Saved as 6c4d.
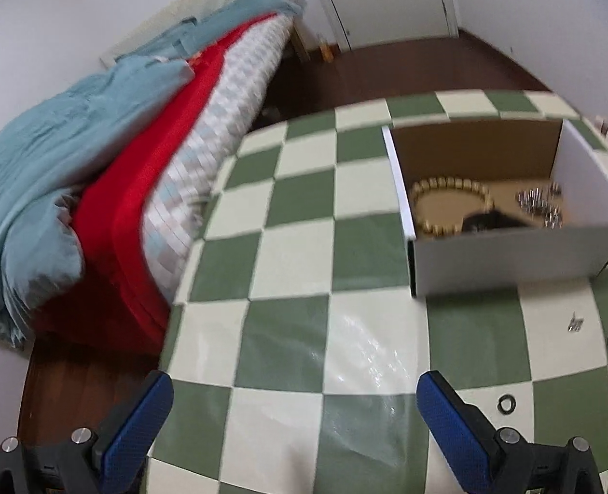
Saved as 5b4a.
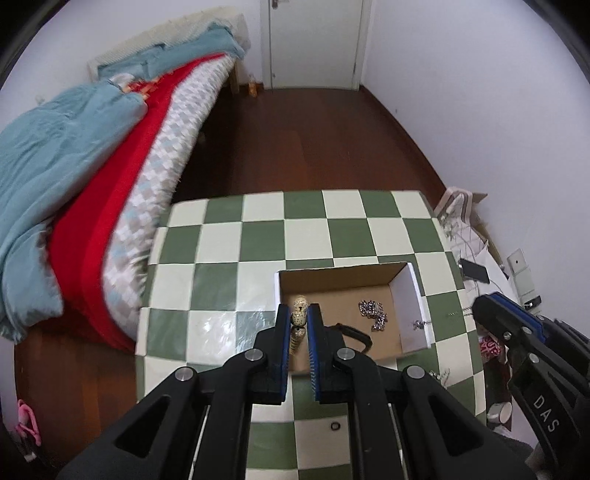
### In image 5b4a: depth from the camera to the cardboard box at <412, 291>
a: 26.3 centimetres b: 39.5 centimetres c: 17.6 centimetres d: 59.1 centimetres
a

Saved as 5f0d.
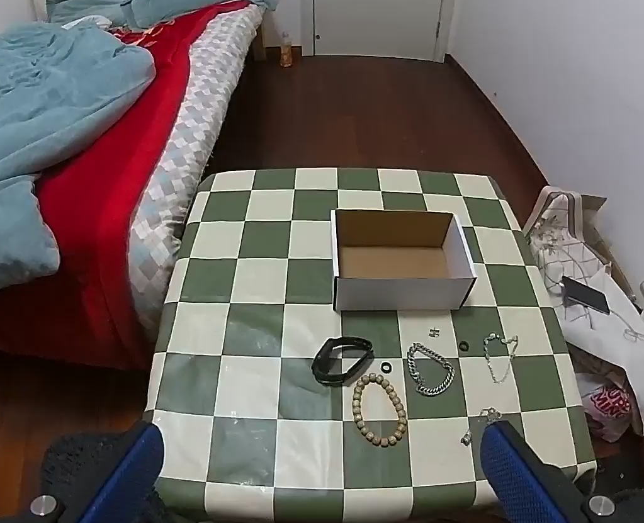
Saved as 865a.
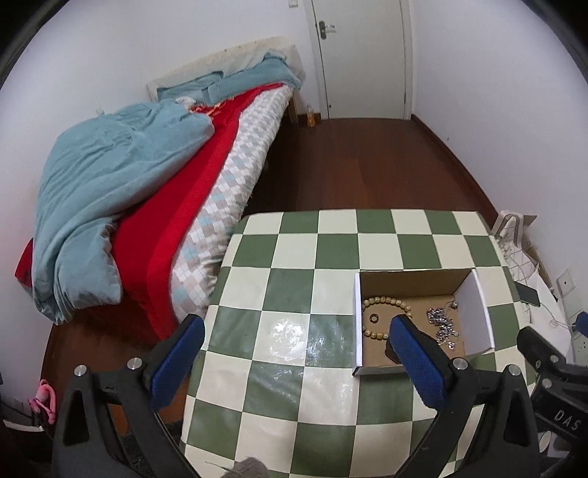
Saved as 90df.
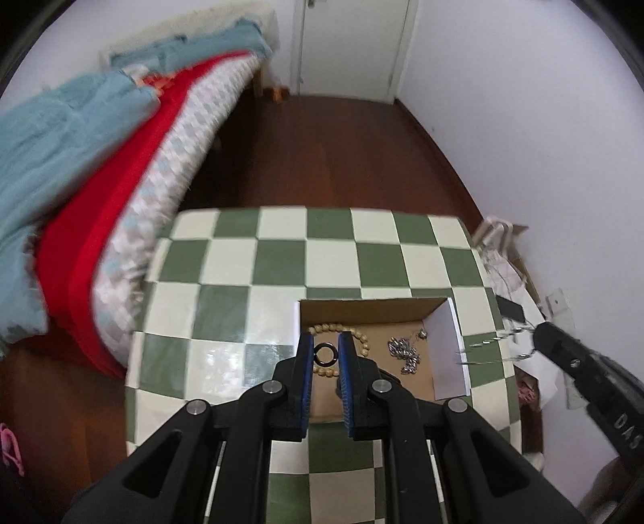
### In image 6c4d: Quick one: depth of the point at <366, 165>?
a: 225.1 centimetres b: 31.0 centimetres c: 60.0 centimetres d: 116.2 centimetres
b

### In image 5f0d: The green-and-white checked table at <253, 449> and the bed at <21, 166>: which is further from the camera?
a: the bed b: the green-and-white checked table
a

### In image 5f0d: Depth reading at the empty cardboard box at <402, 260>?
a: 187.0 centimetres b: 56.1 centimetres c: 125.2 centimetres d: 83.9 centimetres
b

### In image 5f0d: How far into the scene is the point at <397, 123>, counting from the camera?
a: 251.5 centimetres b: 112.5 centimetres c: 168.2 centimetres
c

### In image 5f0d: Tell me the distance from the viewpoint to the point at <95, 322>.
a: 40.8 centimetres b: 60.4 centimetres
b

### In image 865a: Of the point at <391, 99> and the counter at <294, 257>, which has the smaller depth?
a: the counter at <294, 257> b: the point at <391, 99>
a

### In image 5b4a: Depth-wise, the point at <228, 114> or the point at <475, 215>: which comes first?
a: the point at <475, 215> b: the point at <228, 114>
a

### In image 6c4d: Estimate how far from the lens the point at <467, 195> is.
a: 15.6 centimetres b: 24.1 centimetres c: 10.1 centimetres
b

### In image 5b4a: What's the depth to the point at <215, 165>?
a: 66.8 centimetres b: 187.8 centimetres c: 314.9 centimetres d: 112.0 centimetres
d

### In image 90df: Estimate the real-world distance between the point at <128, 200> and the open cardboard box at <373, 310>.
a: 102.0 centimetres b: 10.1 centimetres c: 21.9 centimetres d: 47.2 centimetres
d

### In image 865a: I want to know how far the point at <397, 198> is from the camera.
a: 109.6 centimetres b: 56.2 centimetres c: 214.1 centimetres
a

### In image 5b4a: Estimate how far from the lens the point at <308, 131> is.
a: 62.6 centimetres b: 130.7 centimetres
b

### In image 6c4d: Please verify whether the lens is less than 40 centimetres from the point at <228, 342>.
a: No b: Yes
b

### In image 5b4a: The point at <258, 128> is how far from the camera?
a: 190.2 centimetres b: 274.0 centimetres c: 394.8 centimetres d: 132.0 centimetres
d

